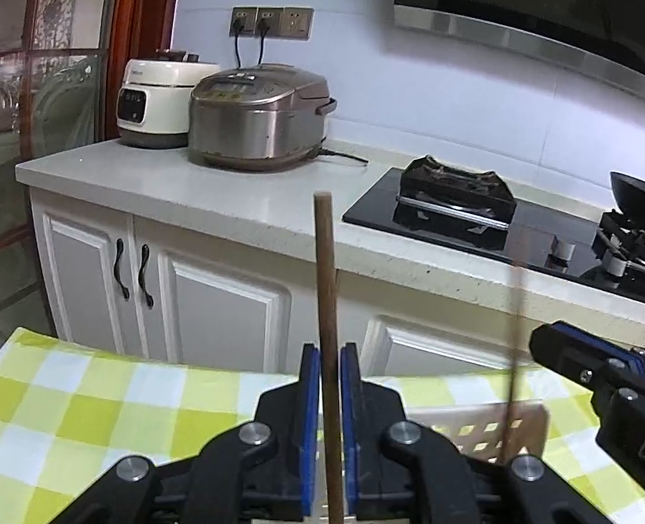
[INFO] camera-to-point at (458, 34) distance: 31.4in
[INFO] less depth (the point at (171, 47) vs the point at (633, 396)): The point at (633, 396)
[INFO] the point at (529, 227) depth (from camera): 27.1in
